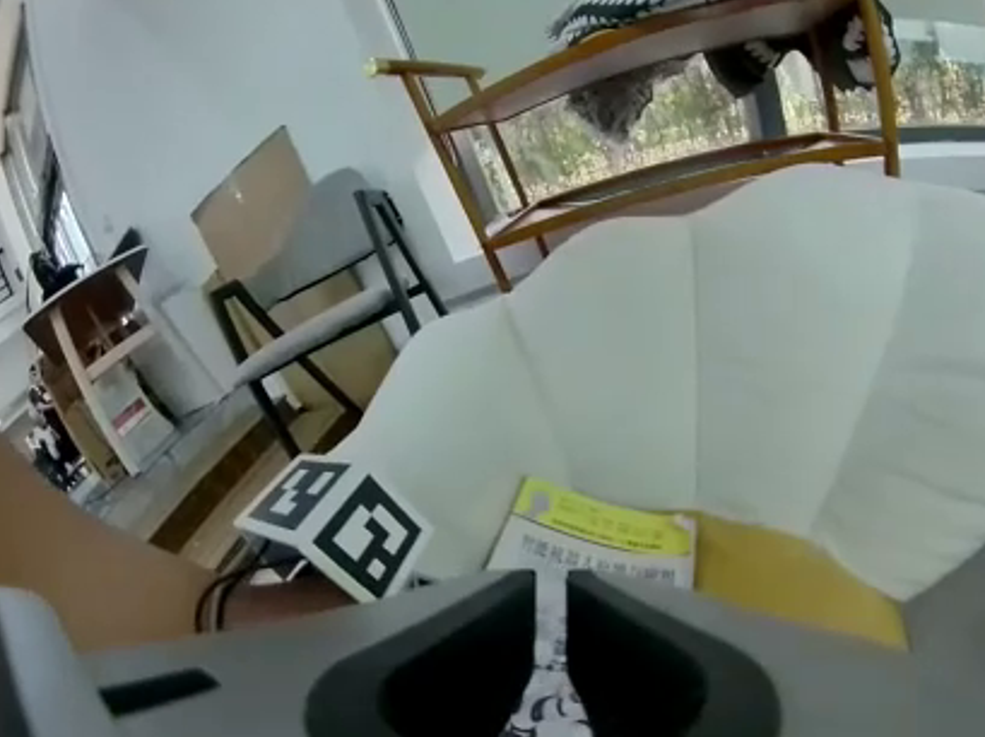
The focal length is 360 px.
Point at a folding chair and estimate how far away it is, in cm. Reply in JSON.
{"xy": [331, 234], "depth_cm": 87.0}
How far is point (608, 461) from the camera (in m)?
0.40
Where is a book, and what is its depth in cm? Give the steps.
Location: (588, 535)
Opposite edges: (504, 522), (695, 543)
Apparent size = sqrt((695 - 504)**2 + (543 - 522)**2) = 192 px
Real size ~ 19.0 cm
Depth = focal length * real size / apparent size = 360 * 19.0 / 192 = 35.6 cm
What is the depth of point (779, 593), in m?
0.25
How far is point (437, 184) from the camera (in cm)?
88.7
